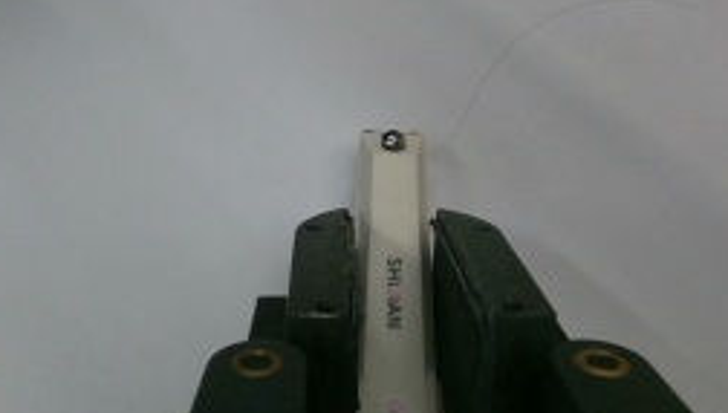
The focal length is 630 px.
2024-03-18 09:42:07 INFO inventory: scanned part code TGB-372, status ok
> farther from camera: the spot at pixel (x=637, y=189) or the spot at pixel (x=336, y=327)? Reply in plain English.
For the spot at pixel (x=637, y=189) versus the spot at pixel (x=336, y=327), the deeper object is the spot at pixel (x=637, y=189).
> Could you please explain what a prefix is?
A prefix is a group of letters added to the start of a word to change its meaning, such as "un-" in "unhappy".
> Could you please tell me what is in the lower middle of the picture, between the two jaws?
It is a slim, off-white object with printed lettering and a small shiny metal piece at its far end.
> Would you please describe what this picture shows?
Two dark gripper jaws are on either side of a slim, off-white object with lettering on it, above a plain pale grey surface.
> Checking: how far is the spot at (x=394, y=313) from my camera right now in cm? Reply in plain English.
Along the camera's viewing axis, the spot at (x=394, y=313) is 8.4 centimetres out.
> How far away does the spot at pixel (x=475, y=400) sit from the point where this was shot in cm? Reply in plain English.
The camera sees the spot at pixel (x=475, y=400) at a depth of 7.3 centimetres.
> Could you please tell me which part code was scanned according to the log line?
TGB-372
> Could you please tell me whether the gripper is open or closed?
Partly open
